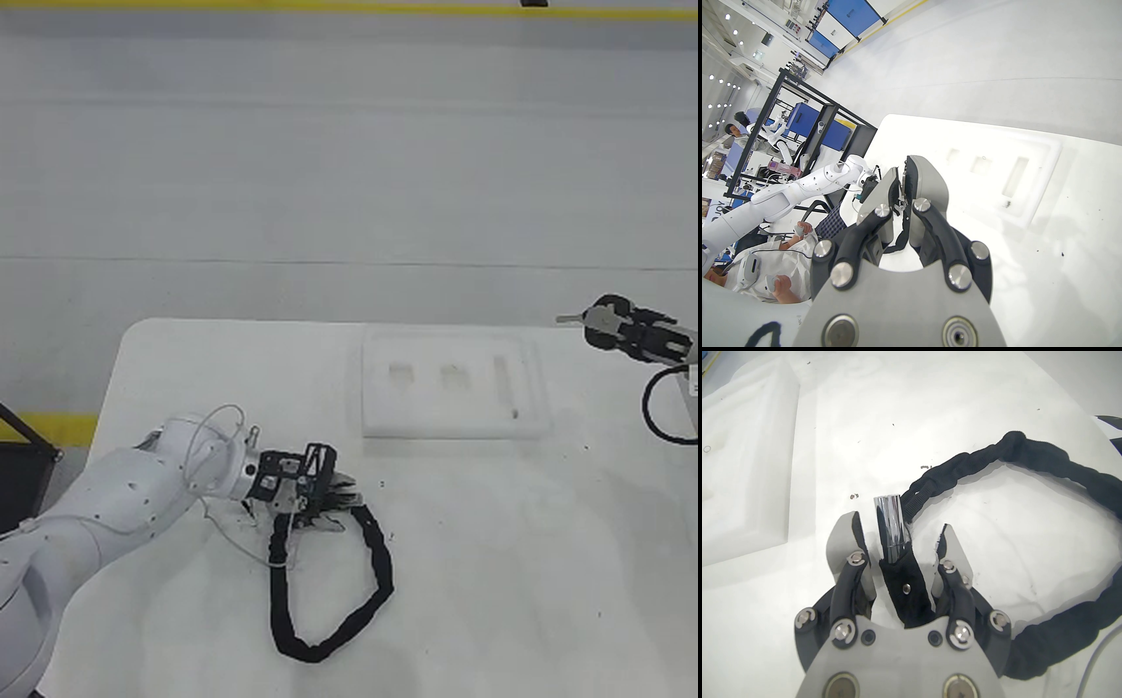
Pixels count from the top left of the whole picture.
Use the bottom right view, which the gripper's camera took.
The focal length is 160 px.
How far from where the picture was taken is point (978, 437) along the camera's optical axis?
16.5 cm

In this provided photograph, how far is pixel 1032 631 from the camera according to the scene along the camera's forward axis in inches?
3.68

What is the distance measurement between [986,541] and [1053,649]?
0.257 feet

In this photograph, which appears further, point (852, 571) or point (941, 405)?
point (941, 405)

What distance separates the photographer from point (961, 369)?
0.21 m

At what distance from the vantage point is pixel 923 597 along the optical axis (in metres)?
0.11

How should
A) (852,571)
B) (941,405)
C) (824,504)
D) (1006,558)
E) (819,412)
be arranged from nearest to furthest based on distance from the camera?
(852,571), (1006,558), (824,504), (941,405), (819,412)

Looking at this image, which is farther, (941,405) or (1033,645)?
(941,405)

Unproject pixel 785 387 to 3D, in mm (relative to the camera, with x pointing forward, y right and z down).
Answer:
(213, -175, -208)

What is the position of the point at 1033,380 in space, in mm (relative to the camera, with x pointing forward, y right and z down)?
(187, 175, -198)

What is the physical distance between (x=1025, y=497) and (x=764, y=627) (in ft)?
0.85

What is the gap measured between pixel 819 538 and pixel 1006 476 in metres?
0.19

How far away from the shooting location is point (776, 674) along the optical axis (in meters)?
0.11

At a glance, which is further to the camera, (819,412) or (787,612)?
(819,412)

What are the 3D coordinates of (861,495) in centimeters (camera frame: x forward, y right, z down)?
(16.1, -4.3, -3.3)

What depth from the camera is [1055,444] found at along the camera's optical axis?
14.9 centimetres

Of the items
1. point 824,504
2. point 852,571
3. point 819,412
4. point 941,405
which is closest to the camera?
point 852,571

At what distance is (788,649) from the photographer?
120mm

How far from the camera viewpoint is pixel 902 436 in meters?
0.18

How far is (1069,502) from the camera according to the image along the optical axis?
5.06 inches

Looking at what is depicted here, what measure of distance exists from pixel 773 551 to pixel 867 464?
13.3 cm

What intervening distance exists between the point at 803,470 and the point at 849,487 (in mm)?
70

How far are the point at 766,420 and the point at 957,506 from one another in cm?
23.7
